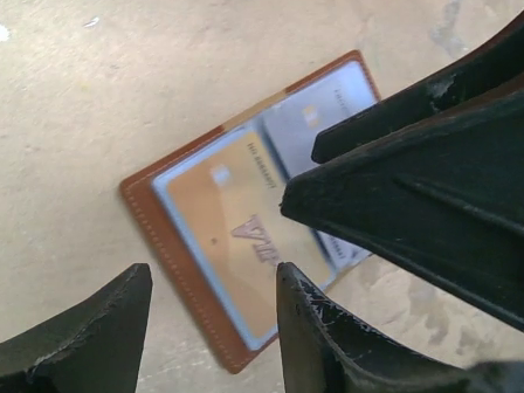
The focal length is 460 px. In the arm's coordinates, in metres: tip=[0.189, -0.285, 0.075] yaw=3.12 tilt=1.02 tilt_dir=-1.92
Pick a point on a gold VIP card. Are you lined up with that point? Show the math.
Gold VIP card: at (222, 193)
Where the gripper would land, going straight down: (153, 266)
Error right in the image ≈ 0.032 m
Error up in the image ≈ 0.034 m
Image right, in the arm's axes = (cos(yaw), sin(yaw)) = (cos(3.12), sin(3.12)) = (-1.000, 0.022)
Image up, in the arm's axes = (-sin(yaw), cos(yaw)) = (-0.022, -1.000)
Move = error right * image right + error up * image up = 0.032 * (-1.000, 0.022) + 0.034 * (-0.022, -1.000) = (-0.033, -0.033) m
Goal = tip + move = (0.189, -0.285) + (-0.033, -0.033) = (0.156, -0.318) m
Length of the move = sqrt((-0.033)^2 + (-0.033)^2) = 0.047 m
Lined up (within 0.02 m)? 0.047 >= 0.02, so no
